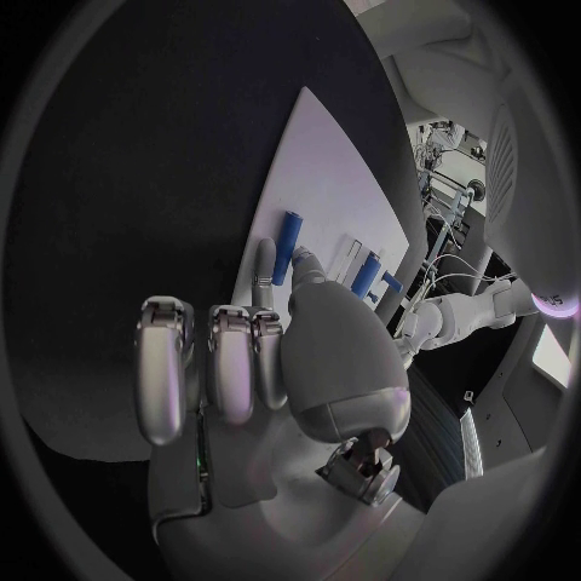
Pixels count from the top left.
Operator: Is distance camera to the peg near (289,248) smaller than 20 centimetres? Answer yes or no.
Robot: yes
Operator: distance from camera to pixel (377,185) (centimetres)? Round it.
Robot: Looks like 17 centimetres.
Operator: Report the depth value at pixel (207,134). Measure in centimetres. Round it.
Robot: About 7 centimetres from the camera.
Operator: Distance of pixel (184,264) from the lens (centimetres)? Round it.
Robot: Somewhere near 10 centimetres.
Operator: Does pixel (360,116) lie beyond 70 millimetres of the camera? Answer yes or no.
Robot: yes
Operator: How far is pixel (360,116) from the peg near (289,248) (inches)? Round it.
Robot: Roughly 5 inches in a straight line.
